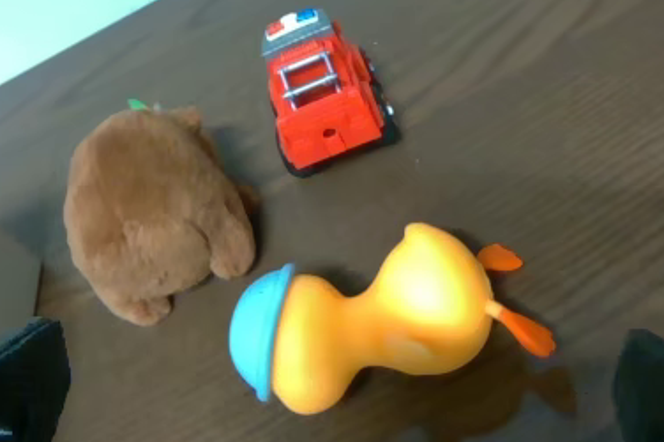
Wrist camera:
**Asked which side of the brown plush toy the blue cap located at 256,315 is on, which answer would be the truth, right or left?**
Right.

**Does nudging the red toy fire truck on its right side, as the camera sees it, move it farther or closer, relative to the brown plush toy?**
Closer.

